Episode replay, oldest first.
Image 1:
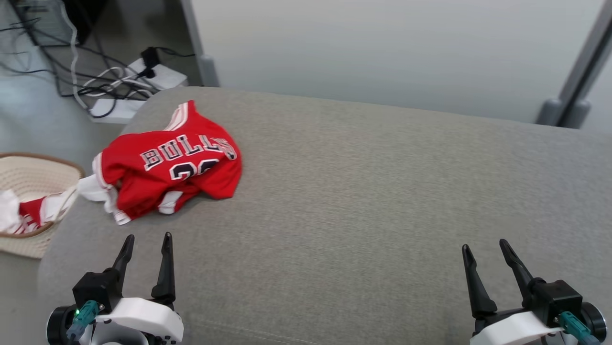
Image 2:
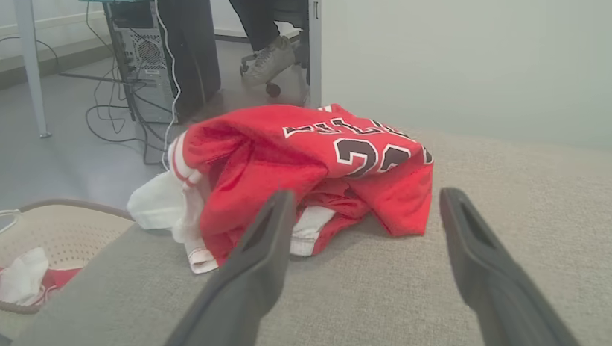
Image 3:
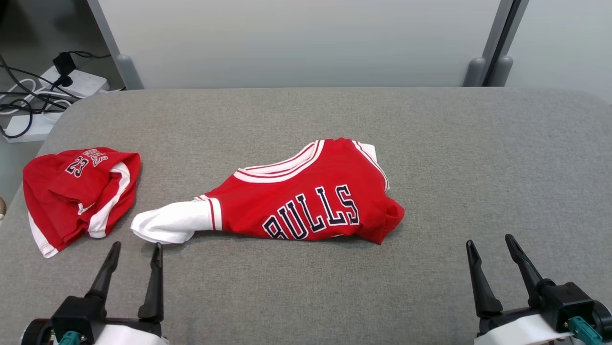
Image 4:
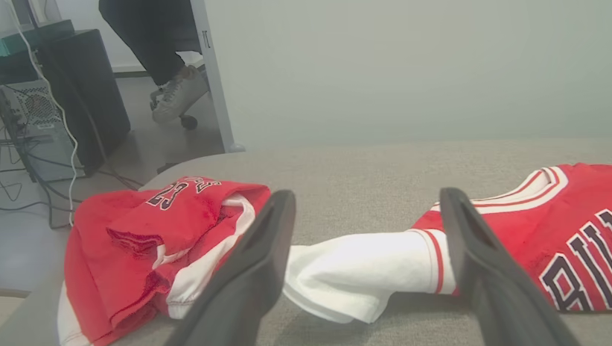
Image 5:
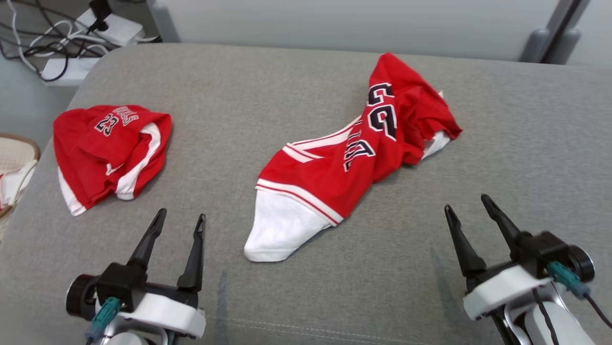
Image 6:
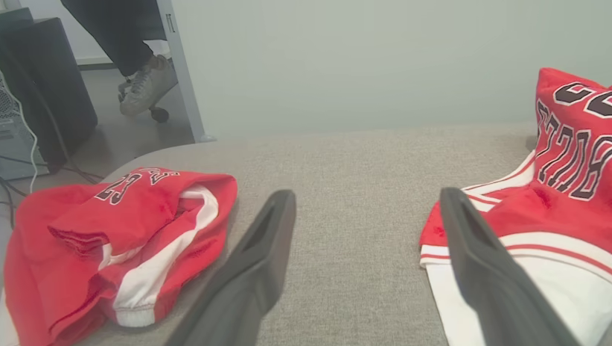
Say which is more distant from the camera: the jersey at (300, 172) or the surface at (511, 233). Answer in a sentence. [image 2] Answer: My answer is the surface at (511, 233).
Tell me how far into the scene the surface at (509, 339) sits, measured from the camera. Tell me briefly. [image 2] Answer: 0.059 meters.
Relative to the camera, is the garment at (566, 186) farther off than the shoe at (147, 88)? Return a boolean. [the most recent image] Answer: False
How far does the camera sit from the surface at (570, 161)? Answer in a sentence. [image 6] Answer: The camera is 0.285 meters from the surface at (570, 161).
